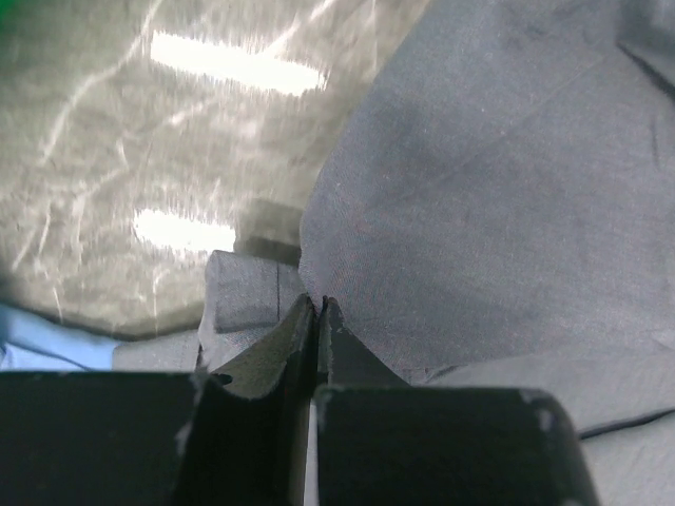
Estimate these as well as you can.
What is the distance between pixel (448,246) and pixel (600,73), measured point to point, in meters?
0.102m
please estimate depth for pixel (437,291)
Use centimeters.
20.5cm
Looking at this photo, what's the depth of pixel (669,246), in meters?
0.208m
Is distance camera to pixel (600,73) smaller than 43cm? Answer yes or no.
yes
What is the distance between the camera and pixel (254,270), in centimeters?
18.0cm
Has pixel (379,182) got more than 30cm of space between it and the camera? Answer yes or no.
no
